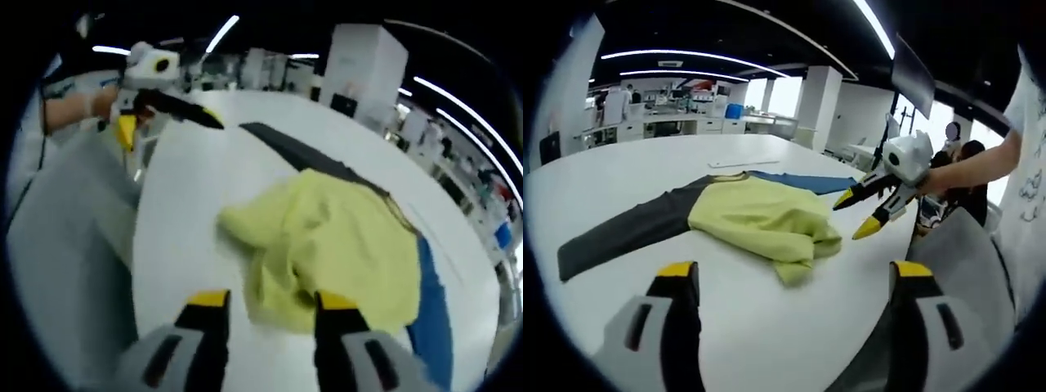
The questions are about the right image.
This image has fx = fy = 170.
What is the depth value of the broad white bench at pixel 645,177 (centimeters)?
36.6
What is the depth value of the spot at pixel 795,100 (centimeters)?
556.6
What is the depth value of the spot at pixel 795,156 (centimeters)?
87.3
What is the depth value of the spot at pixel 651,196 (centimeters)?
30.1
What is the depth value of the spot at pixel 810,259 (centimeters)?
22.5
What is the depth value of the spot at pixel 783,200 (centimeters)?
41.5
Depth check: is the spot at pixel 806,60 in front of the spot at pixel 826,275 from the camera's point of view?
no
